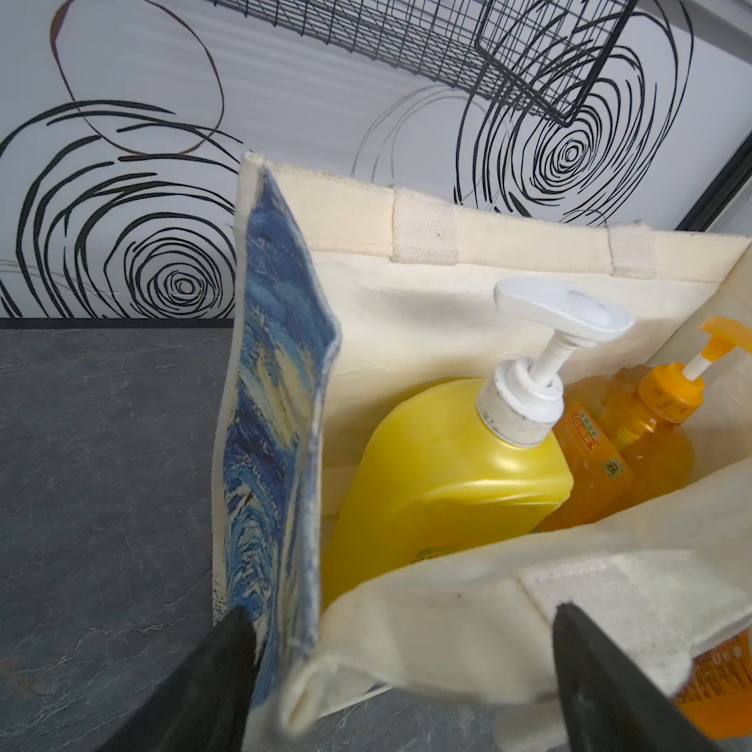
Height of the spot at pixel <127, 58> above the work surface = 21.8 cm
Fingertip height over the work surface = 25.8 cm
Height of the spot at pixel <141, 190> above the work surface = 11.5 cm
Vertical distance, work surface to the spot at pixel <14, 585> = 0.0 cm
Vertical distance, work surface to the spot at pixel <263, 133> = 18.5 cm
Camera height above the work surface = 35.6 cm
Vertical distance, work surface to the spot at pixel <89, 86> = 19.3 cm
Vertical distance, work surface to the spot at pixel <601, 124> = 27.5 cm
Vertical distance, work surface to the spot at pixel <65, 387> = 0.0 cm
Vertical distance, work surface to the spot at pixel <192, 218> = 9.3 cm
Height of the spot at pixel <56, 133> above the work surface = 15.3 cm
